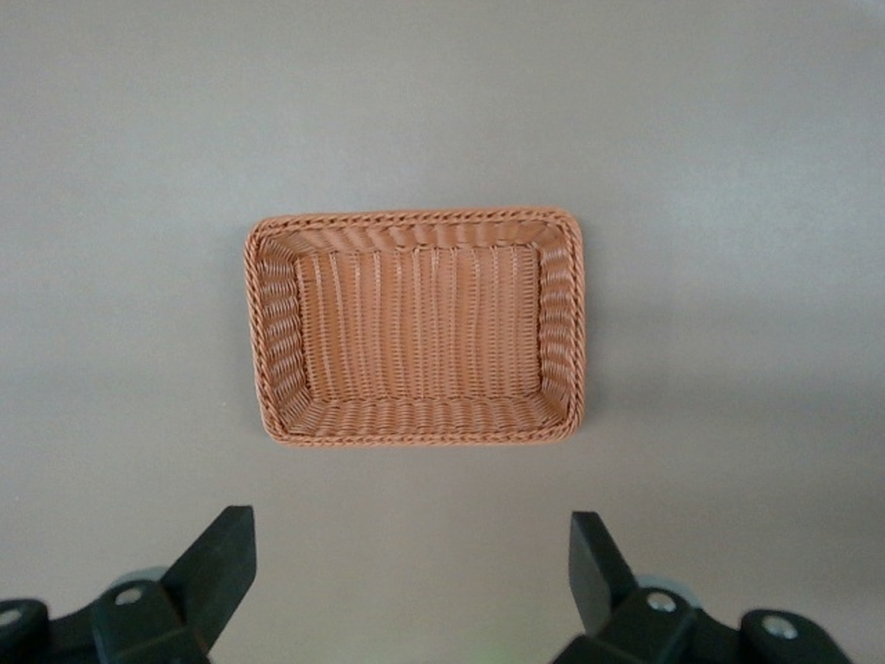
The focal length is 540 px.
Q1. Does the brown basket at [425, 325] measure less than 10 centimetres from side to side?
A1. no

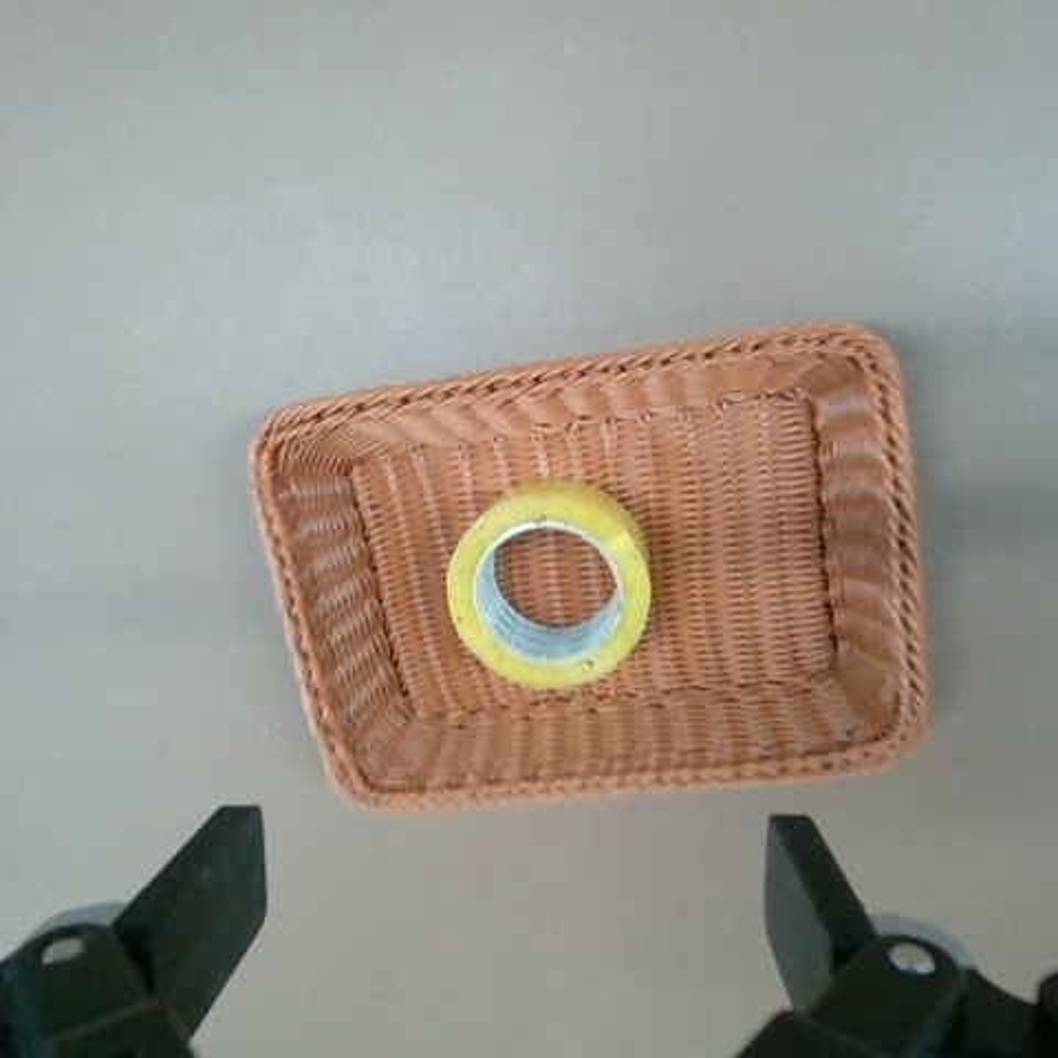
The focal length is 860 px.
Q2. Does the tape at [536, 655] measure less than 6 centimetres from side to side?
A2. no

